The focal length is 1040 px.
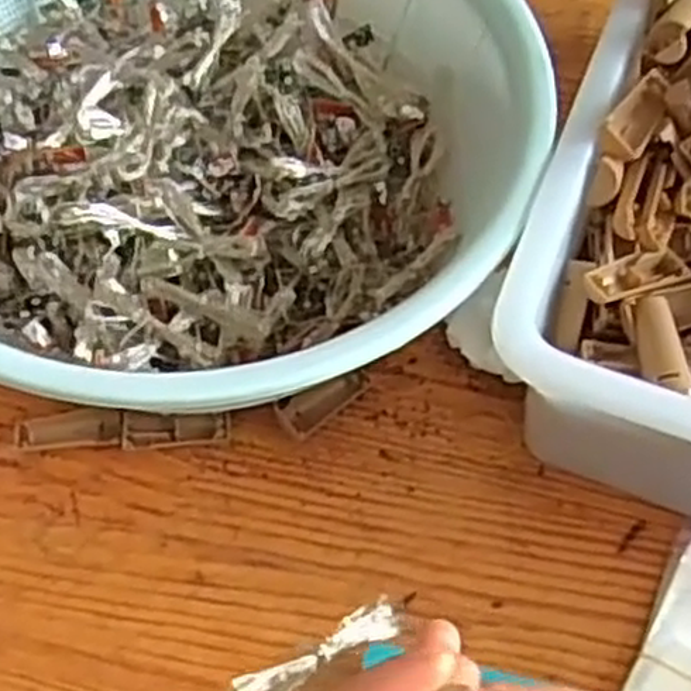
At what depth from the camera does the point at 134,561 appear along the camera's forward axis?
46.8 cm

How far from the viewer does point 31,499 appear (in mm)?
483

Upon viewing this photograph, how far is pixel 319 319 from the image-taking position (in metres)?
0.48

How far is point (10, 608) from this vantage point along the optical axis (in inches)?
17.91

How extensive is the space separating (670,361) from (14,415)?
305mm

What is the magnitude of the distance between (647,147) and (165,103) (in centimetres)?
23.0

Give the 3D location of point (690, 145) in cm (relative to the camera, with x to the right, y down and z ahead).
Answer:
(15.2, -8.7, 46.1)

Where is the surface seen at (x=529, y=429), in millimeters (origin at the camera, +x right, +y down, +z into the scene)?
(89, 41, 500)

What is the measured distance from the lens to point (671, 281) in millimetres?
450

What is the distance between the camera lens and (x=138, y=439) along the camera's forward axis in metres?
0.49

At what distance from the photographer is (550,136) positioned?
462mm

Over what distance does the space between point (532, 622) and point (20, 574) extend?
0.23 m

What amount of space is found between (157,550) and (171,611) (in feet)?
0.10

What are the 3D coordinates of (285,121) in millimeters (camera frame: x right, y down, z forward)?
(-31, -115, 542)

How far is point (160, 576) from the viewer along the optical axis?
0.47m

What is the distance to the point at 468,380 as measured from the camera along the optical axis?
0.52m

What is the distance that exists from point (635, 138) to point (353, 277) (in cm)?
14.1

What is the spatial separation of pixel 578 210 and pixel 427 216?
0.363ft
